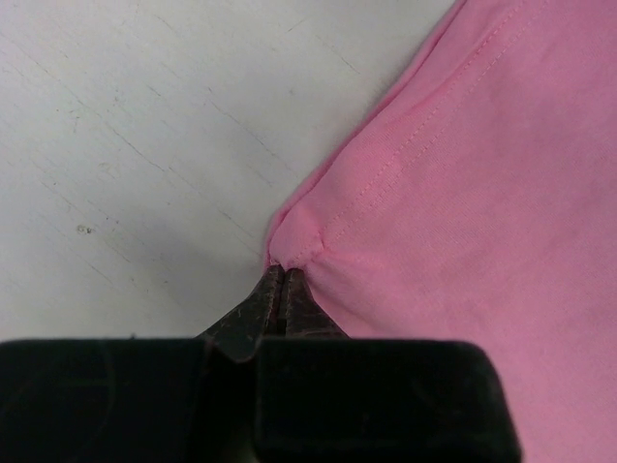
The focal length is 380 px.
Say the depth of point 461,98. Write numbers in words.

fourteen centimetres

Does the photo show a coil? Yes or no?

no

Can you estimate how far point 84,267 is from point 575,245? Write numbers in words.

twenty centimetres

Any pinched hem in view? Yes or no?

yes

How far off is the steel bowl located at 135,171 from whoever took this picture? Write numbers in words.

no steel bowl in this image

